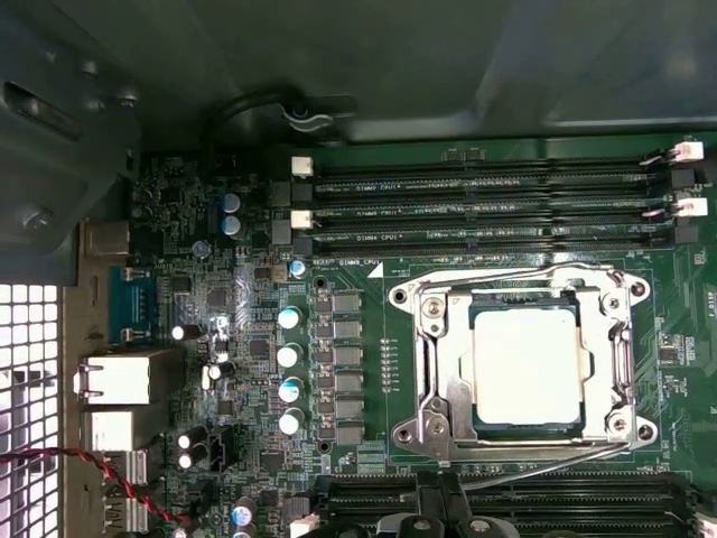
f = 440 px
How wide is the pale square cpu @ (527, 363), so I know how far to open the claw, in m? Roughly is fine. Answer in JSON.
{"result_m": 0.04}
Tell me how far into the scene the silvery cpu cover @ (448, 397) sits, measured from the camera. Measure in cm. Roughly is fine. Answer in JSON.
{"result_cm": 17}
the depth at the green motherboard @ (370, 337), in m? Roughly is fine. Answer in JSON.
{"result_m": 0.18}
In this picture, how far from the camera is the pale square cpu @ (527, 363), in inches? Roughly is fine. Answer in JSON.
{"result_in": 7}
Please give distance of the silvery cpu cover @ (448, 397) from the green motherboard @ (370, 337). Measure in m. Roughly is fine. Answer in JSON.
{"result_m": 0.04}
